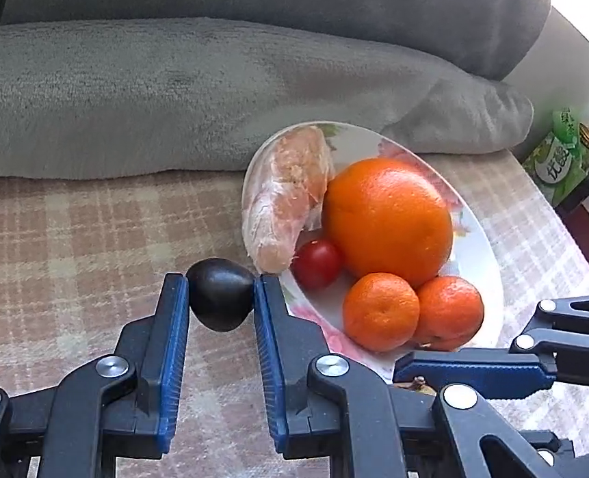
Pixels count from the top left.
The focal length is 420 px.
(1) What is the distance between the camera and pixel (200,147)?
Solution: 22.3cm.
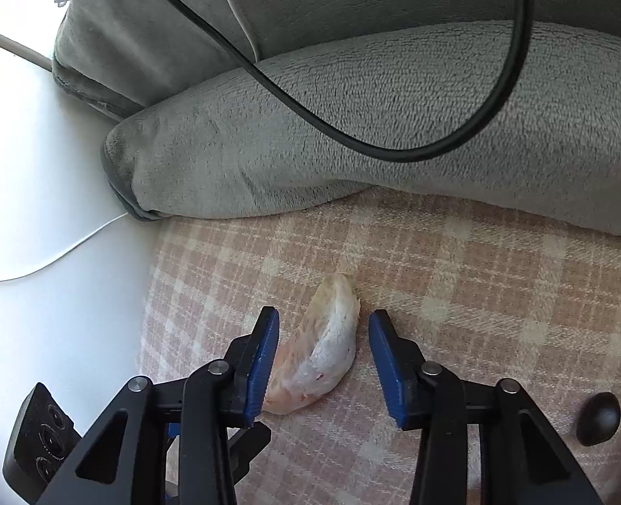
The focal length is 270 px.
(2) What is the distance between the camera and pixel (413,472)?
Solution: 9.4cm.
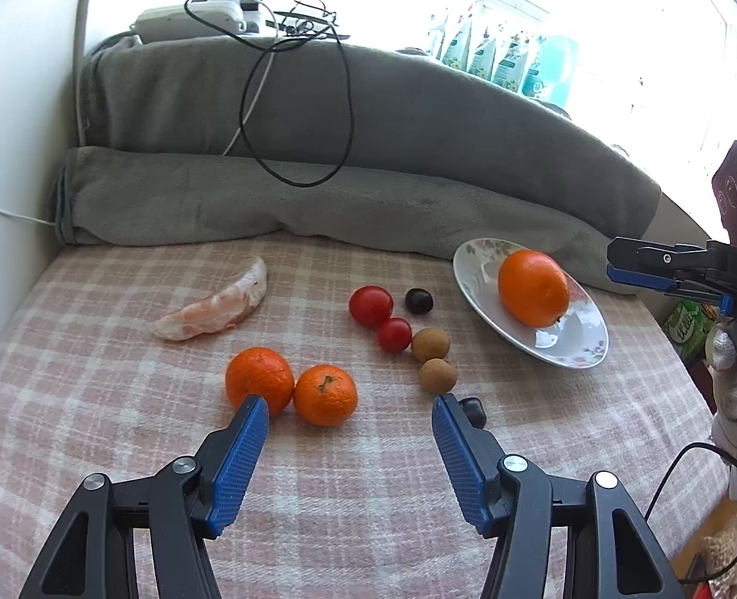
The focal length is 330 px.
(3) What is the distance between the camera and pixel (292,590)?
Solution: 10.8cm.
